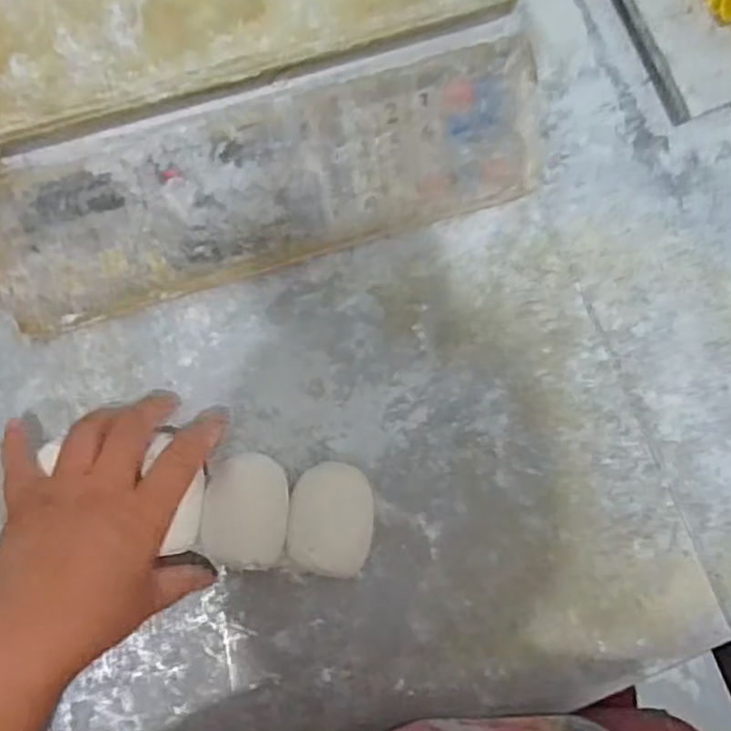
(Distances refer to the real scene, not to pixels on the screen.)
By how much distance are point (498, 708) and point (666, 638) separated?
114mm

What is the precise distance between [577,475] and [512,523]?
2.03 inches

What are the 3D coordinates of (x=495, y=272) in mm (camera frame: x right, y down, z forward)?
(82, -58, 474)

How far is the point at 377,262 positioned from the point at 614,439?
18.6 cm

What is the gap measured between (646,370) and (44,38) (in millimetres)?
389

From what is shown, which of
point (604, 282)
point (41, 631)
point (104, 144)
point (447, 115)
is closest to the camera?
point (41, 631)

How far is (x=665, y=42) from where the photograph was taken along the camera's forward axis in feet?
1.639

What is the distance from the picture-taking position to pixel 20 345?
0.438m

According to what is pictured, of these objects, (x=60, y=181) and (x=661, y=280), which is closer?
(x=60, y=181)

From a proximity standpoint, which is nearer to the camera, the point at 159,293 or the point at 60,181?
the point at 60,181

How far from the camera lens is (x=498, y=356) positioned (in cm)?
46.5

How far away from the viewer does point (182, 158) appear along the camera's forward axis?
1.309 ft

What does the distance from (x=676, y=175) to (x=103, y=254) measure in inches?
14.48

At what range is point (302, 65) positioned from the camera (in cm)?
37.6

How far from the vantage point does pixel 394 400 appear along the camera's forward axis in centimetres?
45.6

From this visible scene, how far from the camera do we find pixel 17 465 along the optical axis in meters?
0.386

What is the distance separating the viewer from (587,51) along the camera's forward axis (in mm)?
513

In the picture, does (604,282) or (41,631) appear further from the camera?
(604,282)

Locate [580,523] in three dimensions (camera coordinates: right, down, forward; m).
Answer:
(0.133, 0.098, 0.454)

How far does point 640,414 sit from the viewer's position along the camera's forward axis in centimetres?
46.5

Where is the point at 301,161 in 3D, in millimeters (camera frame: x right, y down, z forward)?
(-37, -115, 418)

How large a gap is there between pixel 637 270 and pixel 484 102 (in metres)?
0.146

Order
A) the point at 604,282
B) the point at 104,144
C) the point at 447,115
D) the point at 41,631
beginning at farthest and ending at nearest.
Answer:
1. the point at 604,282
2. the point at 447,115
3. the point at 104,144
4. the point at 41,631
